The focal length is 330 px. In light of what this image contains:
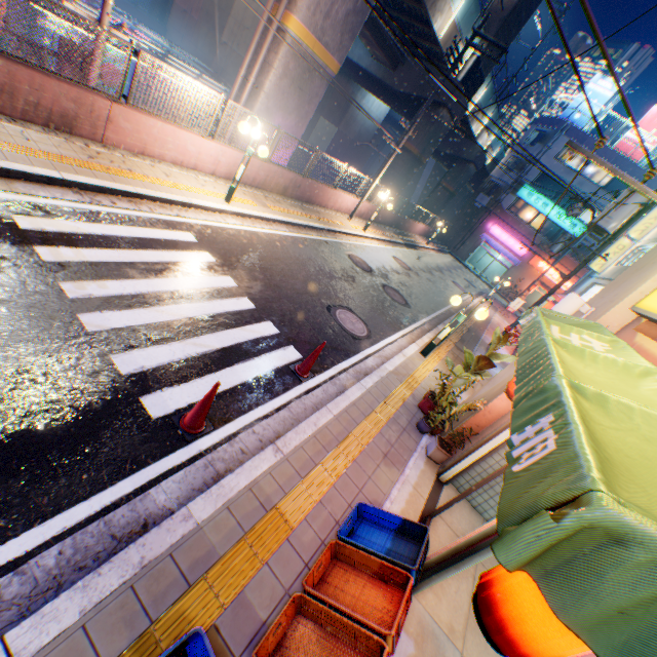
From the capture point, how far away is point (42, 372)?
12.0 ft

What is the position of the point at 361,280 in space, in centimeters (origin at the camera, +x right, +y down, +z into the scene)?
(127, -181, 1246)

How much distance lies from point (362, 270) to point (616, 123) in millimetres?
85440

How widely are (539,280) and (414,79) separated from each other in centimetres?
2431

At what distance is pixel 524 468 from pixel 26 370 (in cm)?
465

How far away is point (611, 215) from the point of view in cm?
1195

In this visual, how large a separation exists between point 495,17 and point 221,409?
2658 centimetres

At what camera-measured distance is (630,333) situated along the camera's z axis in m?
4.37

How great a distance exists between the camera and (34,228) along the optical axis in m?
5.09

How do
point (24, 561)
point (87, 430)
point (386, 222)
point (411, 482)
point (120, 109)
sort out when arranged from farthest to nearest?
point (386, 222) > point (120, 109) > point (411, 482) > point (87, 430) > point (24, 561)

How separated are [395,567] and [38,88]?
1006 centimetres

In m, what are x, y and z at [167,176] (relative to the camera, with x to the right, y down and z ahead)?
(-4.31, -4.09, 8.80)

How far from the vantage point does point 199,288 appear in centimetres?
637

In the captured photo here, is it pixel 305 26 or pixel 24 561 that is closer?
pixel 24 561

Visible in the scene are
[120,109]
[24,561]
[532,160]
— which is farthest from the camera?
[532,160]

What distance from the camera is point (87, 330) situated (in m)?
4.34

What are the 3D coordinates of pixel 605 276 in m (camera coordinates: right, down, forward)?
(17.50, -3.28, 20.78)

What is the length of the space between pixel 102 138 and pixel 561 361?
10.1 m

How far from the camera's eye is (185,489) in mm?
3594

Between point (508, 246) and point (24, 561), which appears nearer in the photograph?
point (24, 561)

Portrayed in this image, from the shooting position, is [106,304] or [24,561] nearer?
[24,561]

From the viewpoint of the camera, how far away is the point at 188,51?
25.6 metres

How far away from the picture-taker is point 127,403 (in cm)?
393
